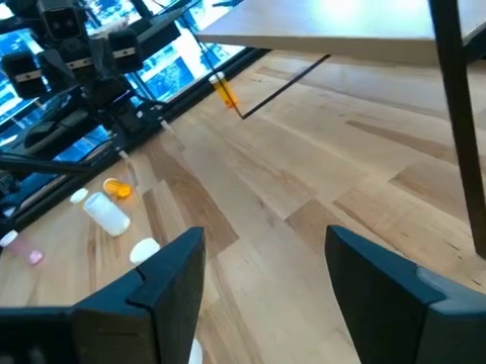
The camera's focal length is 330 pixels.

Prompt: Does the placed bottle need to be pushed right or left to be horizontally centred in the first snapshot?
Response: Right.

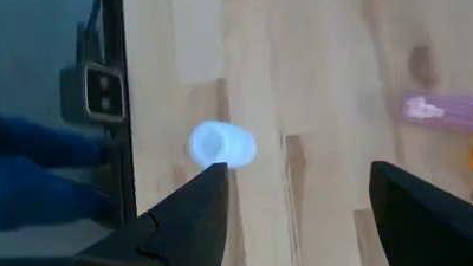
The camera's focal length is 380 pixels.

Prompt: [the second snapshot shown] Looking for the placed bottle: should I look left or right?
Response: Right.

